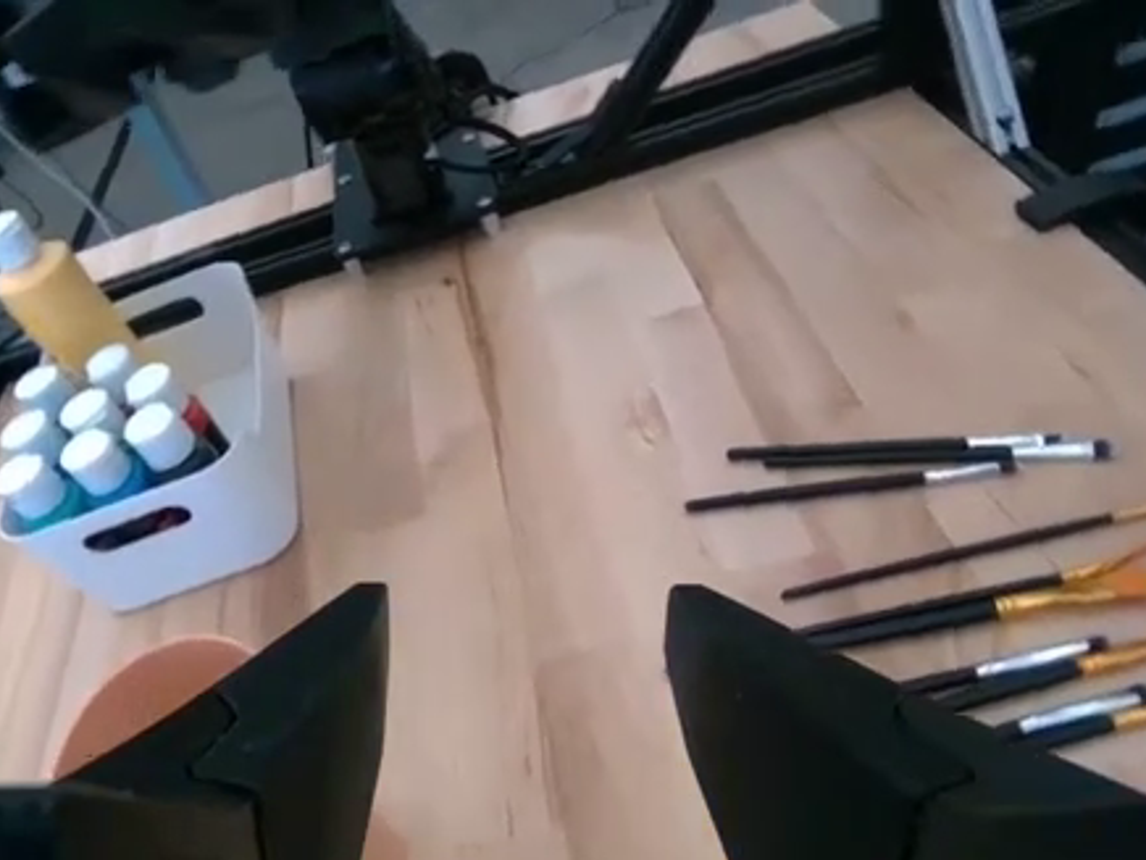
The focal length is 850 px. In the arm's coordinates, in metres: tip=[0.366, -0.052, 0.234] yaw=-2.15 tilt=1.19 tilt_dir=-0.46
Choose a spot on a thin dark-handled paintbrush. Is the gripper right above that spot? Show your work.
Thin dark-handled paintbrush: pixel (1055, 529)
Going straight down, the gripper lands: below the picture
Offset right in the picture ≈ 0.179 m
Offset up in the picture ≈ 0.172 m
Picture right, in the arm's axes = (cos(yaw), sin(yaw)) = (cos(-2.15), sin(-2.15)) = (-0.547, -0.837)
Picture up, in the arm's axes = (-sin(yaw), cos(yaw)) = (0.837, -0.547)
Move = offset right × picture right + offset up × picture up = 0.179 × (-0.547, -0.837) + 0.172 × (0.837, -0.547) = (0.046, -0.244) m
Goal = tip + move = (0.366, -0.052) + (0.046, -0.244) = (0.412, -0.296) m
Distance to move = √(0.046² + (-0.244)²) = 0.248 m
Lined up (within 0.02 m)? 0.248 ≥ 0.02, so no
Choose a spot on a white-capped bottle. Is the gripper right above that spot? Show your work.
White-capped bottle: pixel (38, 495)
Going straight down, the gripper lands: below the picture
Offset right in the picture ≈ -0.265 m
Offset up in the picture ≈ 0.232 m
Picture right, in the arm's axes = (cos(yaw), sin(yaw)) = (cos(-2.15), sin(-2.15)) = (-0.547, -0.837)
Picture up, in the arm's axes = (-sin(yaw), cos(yaw)) = (0.837, -0.547)
Move = offset right × picture right + offset up × picture up = -0.265 × (-0.547, -0.837) + 0.232 × (0.837, -0.547) = (0.339, 0.095) m
Goal = tip + move = (0.366, -0.052) + (0.339, 0.095) = (0.705, 0.043) m
Distance to move = √(0.339² + 0.095²) = 0.352 m
Lined up (within 0.02 m)? 0.352 ≥ 0.02, so no
